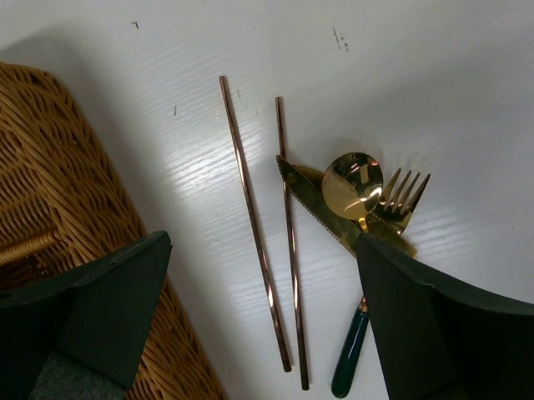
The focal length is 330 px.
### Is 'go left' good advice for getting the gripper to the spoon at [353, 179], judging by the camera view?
No

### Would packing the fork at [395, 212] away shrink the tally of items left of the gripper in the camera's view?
No

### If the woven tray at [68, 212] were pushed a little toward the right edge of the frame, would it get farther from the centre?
No

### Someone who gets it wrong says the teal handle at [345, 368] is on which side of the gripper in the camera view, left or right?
Left

